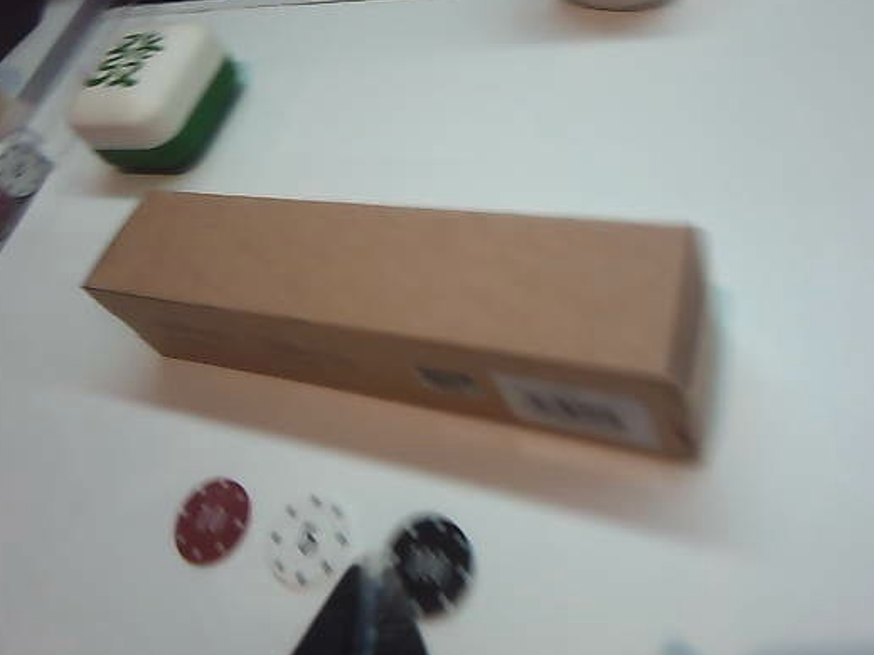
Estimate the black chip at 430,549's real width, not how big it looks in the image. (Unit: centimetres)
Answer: Close to 3.2 cm.
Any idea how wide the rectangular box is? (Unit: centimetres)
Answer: I'd estimate 8.9 cm.
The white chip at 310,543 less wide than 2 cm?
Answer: no
